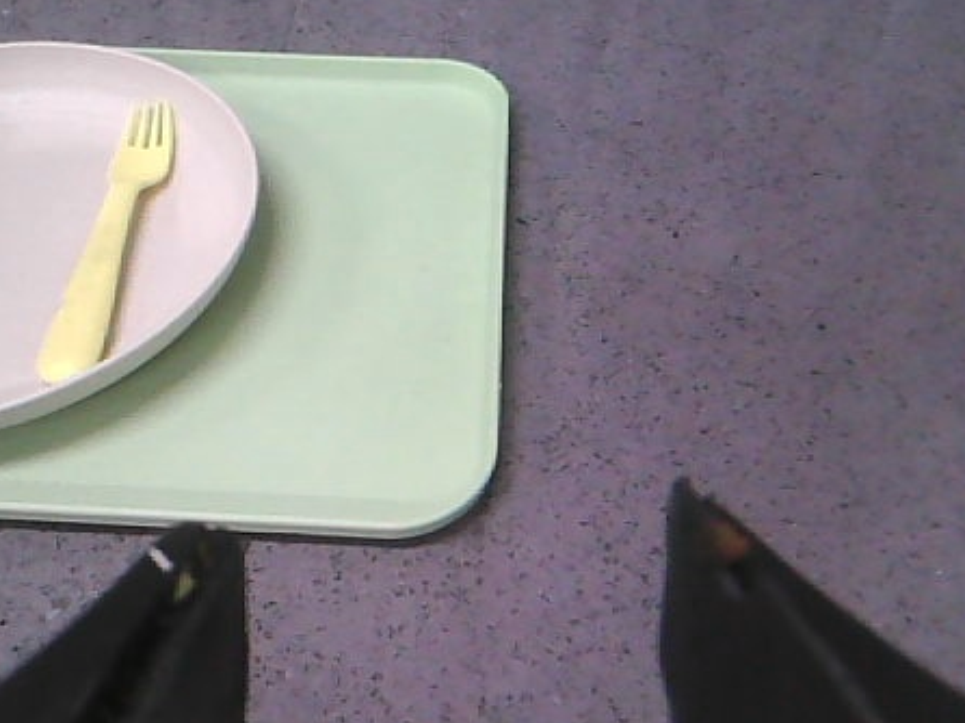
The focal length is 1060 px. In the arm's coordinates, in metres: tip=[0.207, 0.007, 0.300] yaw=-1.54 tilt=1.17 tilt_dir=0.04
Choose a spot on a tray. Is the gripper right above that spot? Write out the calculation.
Tray: pixel (371, 327)
Going straight down, the gripper lands: below the image
Gap right in the image ≈ -0.031 m
Gap up in the image ≈ 0.220 m
Image right, in the arm's axes = (cos(yaw), sin(yaw)) = (cos(-1.54), sin(-1.54)) = (0.031, -1.000)
Image up, in the arm's axes = (-sin(yaw), cos(yaw)) = (1.000, 0.031)
Move = gap right * image right + gap up * image up = -0.031 * (0.031, -1.000) + 0.220 * (1.000, 0.031) = (0.219, 0.038) m
Goal = tip + move = (0.207, 0.007) + (0.219, 0.038) = (0.426, 0.045) m
Length of the move = sqrt(0.219^2 + 0.038^2) = 0.222 m
Lined up (within 0.02 m)? 0.222 >= 0.02, so no
